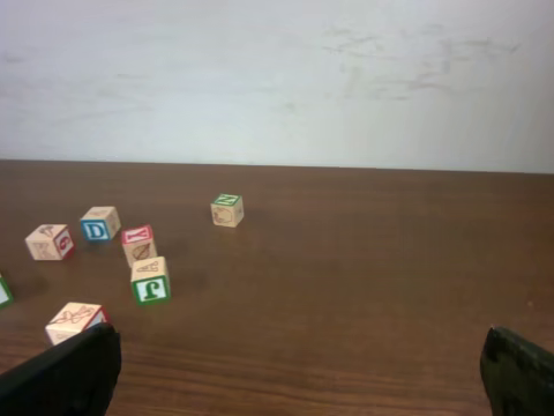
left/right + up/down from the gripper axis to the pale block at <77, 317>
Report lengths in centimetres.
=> Left by 17.8 centimetres, down by 13.3 centimetres
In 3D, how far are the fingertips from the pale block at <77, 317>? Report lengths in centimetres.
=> Approx. 27.4 centimetres
